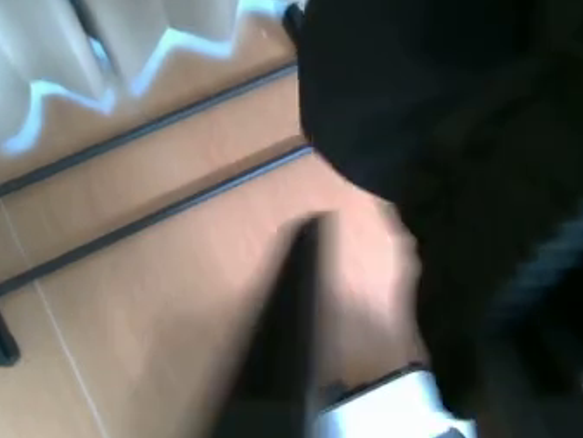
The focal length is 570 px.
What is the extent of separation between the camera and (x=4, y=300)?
1050 mm

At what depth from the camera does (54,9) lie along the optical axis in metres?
0.853

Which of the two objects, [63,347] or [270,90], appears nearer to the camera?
[63,347]

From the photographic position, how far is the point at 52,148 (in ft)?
3.682

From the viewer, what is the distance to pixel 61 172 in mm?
1112

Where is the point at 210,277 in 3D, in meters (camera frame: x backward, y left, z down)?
(-1.086, 0.152, 0.111)

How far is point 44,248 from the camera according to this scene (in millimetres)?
1076

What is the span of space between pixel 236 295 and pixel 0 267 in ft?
1.376

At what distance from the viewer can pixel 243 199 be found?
112.8cm

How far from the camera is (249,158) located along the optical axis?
1149 mm

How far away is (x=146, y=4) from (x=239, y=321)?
57.6cm

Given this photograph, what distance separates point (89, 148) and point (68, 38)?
24.3 cm

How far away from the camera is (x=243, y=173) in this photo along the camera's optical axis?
44.66 inches

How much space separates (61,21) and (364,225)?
24.47 inches

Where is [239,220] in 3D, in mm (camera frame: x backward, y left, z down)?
(-1117, 99, 4)

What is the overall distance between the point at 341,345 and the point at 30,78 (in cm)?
74.7

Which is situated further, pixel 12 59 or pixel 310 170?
pixel 310 170

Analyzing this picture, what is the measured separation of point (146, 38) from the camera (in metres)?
1.083

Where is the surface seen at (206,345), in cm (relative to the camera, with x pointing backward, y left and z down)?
(-105.5, 15.5, 23.3)

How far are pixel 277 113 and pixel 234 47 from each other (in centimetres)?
16.4
